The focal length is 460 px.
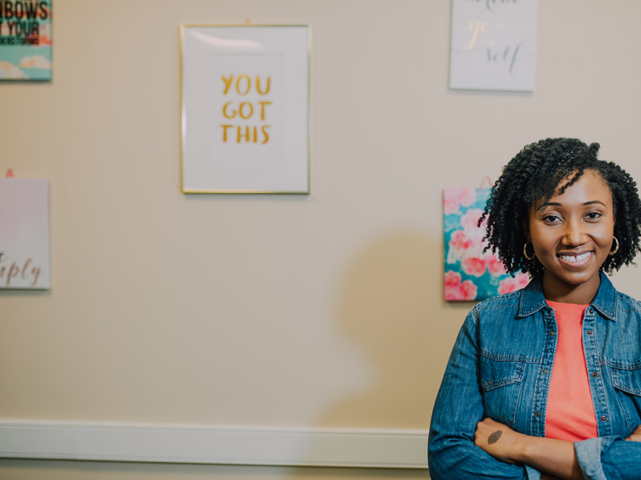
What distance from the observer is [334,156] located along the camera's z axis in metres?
1.45

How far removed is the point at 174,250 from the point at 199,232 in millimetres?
98

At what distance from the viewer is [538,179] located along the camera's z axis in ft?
2.83

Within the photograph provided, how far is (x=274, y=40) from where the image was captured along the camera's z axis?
4.70 feet

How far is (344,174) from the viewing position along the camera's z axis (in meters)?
1.45

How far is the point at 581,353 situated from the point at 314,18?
3.91 feet

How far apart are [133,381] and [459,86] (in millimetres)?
1401

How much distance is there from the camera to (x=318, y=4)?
1427 millimetres

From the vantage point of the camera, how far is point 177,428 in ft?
4.94

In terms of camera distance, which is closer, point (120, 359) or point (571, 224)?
point (571, 224)

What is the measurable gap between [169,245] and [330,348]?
0.61 m

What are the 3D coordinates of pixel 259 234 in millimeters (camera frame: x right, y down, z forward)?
(-191, -16, 1478)

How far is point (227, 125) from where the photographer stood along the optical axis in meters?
1.47

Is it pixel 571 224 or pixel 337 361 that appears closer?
pixel 571 224

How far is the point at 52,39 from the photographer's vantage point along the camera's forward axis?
1513mm

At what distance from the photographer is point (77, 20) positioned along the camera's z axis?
4.92 feet

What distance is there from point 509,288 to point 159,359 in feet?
3.76

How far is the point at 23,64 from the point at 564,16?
170 cm

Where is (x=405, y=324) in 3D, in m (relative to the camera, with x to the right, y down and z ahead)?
(0.27, 0.27, 1.45)

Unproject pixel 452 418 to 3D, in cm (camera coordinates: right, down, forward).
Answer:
(26, 35, 88)
